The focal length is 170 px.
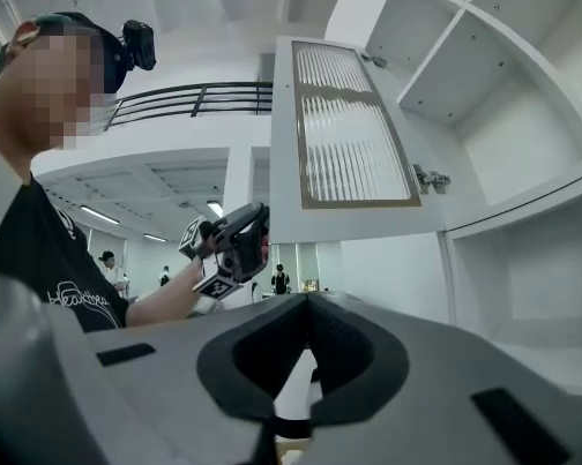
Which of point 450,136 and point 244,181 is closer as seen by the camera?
point 450,136

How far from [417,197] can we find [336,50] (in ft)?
1.685

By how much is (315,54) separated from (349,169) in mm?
397

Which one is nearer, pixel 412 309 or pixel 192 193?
pixel 412 309

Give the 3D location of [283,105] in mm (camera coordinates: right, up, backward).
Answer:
(-18, 238, -277)

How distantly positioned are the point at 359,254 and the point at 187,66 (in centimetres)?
411.6

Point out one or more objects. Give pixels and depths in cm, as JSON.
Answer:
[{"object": "hinge", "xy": [434, 181], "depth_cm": 25.9}]

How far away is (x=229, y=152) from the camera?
160.7 cm

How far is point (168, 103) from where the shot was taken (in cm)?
183.0

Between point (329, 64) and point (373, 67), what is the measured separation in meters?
0.149

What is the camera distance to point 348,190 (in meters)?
0.246

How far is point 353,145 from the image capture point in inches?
10.48

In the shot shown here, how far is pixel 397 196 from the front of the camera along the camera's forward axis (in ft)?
0.820

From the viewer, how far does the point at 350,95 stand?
0.300 meters

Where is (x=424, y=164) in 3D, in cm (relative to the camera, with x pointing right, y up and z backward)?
(26.4, 12.9, -27.0)

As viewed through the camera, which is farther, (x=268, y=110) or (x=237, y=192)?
(x=268, y=110)

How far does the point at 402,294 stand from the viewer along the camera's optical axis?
0.661 meters

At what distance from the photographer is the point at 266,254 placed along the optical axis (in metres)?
0.305
